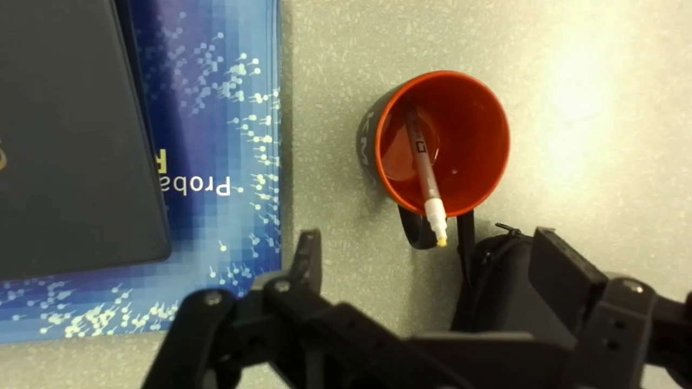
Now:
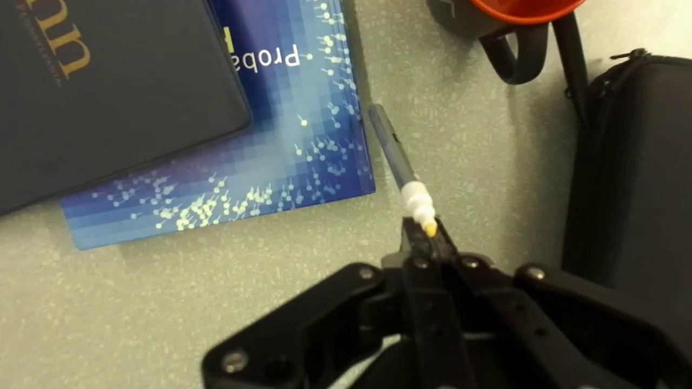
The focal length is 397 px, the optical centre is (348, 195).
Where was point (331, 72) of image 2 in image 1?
[258, 207]
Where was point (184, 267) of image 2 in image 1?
[62, 364]
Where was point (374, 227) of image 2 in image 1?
hidden
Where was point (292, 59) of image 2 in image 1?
[223, 189]
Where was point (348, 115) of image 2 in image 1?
[268, 247]
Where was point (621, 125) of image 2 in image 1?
[494, 291]
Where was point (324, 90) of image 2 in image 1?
[249, 222]
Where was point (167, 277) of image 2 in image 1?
[39, 374]
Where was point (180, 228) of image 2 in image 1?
[68, 335]
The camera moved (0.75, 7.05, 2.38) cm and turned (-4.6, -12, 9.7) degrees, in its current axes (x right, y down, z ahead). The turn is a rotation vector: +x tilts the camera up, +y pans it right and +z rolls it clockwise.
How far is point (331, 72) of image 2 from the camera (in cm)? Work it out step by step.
Match in image 1: (258, 207)
Lens distortion: small
Corrected for the turn = (258, 207) rotated by (4.6, 12, -9.7) degrees = (343, 183)
Shift in y = 183 - 72 = 111 px
Pixels from centre = 183 - 195 = -12 px
Depth = (focal length × move down - pixels from centre × move ahead) / shift = (397 × 7.05 - (-12) × 2.38) / 111 = (2798.85 - (-28.56)) / 111 = 2827.41 / 111 = 25.5 cm
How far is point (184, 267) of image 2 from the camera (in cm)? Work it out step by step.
Match in image 1: (62, 364)
Lens distortion: small
Corrected for the turn = (62, 364) rotated by (4.6, 12, -9.7) degrees = (204, 345)
Shift in y = 345 - 267 = 78 px
Pixels from centre = 345 - 195 = 150 px
Depth = (focal length × move down - pixels from centre × move ahead) / shift = (397 × 7.05 - 150 × 2.38) / 78 = (2798.85 - 357) / 78 = 2441.85 / 78 = 31.3 cm
